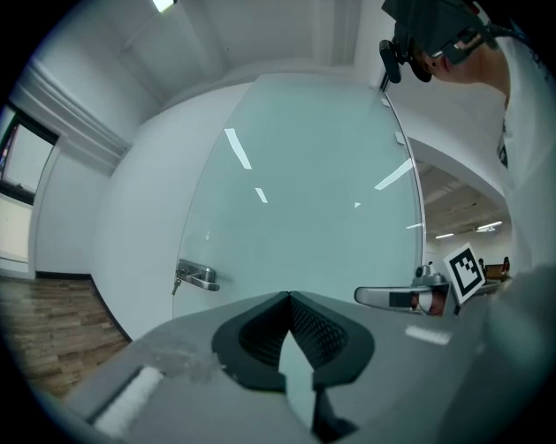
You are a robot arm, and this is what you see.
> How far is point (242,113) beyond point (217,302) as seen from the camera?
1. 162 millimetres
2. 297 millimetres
1.
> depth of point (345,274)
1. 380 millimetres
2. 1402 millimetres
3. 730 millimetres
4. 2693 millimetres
1.
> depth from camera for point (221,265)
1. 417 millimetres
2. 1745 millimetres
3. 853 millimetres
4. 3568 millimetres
1.
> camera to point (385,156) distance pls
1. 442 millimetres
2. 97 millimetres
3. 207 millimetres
1.
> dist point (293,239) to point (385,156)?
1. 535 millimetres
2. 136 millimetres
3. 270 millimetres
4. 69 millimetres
1.
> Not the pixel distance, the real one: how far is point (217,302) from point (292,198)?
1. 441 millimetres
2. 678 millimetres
1.
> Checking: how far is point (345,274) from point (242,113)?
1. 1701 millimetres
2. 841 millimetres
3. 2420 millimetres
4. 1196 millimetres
2.
